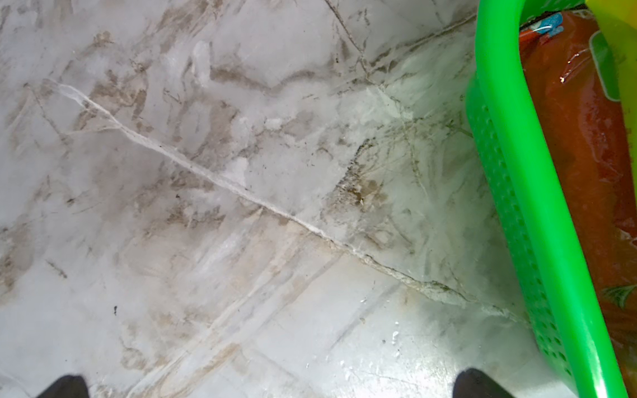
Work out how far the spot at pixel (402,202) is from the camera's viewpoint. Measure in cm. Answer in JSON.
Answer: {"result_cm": 24.8}
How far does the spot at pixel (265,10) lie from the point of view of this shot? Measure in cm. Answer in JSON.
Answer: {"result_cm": 24.3}
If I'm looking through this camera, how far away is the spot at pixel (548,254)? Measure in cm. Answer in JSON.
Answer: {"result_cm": 15.5}
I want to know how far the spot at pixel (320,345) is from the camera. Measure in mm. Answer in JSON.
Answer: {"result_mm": 241}
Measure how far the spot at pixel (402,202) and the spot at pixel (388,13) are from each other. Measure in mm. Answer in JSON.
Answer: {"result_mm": 117}
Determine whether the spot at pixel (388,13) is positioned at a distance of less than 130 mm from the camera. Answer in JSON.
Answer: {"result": false}
